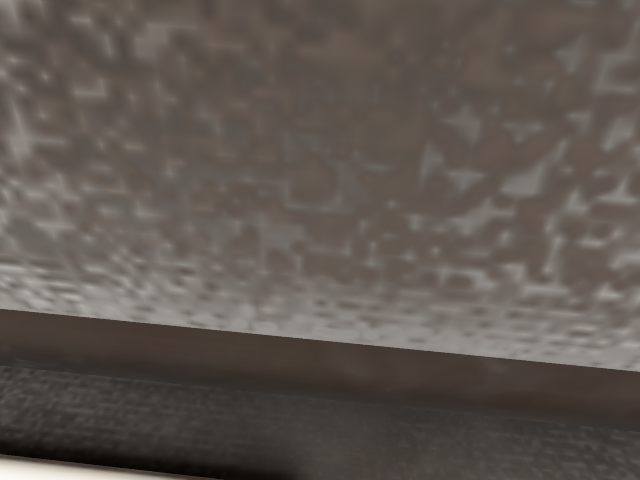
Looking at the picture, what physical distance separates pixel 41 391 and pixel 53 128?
209 mm

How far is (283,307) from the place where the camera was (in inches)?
4.48

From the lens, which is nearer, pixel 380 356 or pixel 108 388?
pixel 380 356

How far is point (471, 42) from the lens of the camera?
76 millimetres

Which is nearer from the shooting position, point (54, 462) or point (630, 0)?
point (630, 0)

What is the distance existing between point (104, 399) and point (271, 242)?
0.196 m

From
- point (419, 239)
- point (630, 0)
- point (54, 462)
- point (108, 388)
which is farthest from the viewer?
point (108, 388)

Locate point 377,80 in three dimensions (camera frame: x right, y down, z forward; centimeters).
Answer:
(0.8, -2.3, 8.0)

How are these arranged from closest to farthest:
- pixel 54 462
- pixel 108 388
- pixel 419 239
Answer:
1. pixel 419 239
2. pixel 54 462
3. pixel 108 388

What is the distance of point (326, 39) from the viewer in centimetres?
7.8

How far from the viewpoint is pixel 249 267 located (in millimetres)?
104

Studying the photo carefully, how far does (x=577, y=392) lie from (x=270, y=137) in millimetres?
187

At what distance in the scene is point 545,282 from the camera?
0.099 m

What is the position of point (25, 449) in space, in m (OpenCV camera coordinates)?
(-0.126, 0.089, 0.234)

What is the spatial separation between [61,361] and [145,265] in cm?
16.9

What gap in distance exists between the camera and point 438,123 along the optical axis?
0.083m

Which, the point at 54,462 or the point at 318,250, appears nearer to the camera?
the point at 318,250

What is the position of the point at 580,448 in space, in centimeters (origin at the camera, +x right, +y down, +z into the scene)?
(11.6, 9.3, 24.5)

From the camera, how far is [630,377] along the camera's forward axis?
210 millimetres

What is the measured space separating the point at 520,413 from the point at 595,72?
19.6cm

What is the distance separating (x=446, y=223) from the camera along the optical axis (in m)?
0.094

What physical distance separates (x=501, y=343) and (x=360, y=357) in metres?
0.107

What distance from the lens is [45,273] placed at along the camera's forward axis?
4.45 inches
